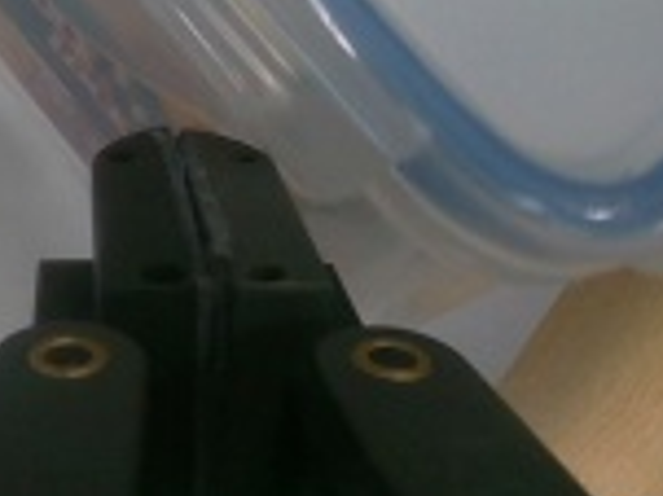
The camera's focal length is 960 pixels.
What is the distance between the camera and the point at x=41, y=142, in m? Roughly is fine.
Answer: 0.14 metres.
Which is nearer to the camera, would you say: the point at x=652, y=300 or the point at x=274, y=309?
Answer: The point at x=274, y=309.
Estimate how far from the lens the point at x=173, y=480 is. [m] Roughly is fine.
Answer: 0.08 metres.
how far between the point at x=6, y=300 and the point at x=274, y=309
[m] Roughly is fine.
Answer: 0.06 metres.
